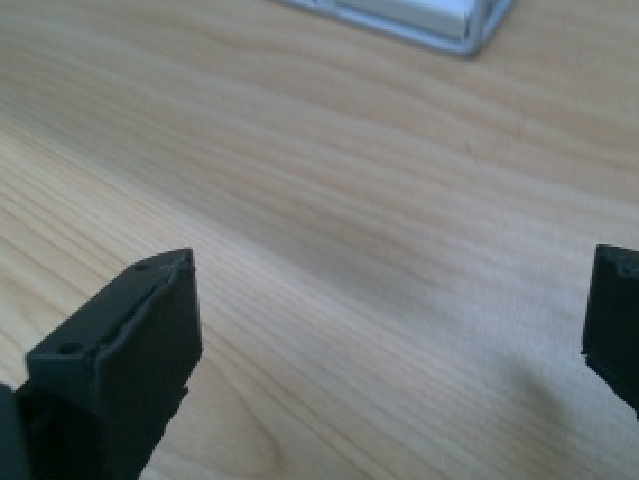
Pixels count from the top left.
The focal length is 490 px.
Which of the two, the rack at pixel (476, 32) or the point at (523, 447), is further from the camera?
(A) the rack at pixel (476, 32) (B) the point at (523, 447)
A
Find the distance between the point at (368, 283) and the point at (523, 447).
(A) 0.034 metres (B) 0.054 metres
B
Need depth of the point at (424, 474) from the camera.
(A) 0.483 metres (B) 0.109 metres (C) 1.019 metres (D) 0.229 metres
B
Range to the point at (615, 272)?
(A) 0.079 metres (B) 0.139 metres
A
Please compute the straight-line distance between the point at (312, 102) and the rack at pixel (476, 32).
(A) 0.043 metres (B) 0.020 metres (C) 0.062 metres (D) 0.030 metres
C
